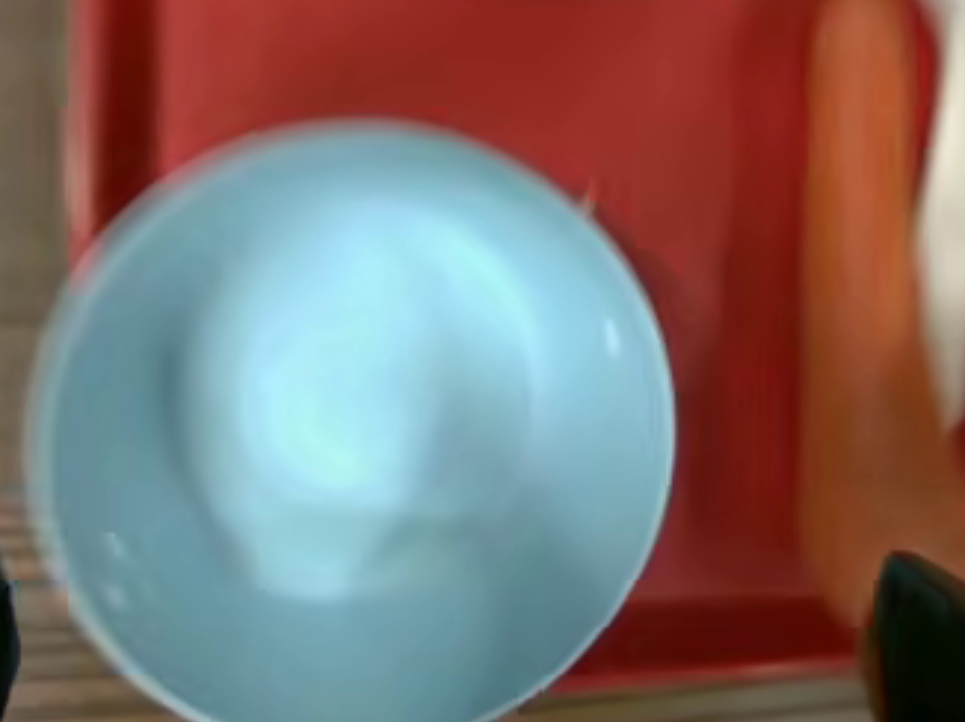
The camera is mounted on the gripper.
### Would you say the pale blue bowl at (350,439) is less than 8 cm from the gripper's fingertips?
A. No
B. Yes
A

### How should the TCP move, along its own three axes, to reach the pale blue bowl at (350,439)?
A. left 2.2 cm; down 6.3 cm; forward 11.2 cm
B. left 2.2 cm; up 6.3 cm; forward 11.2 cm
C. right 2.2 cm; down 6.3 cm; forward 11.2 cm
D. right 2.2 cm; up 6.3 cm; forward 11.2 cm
A

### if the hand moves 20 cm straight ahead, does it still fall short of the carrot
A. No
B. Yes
A

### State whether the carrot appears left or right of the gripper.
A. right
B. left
A

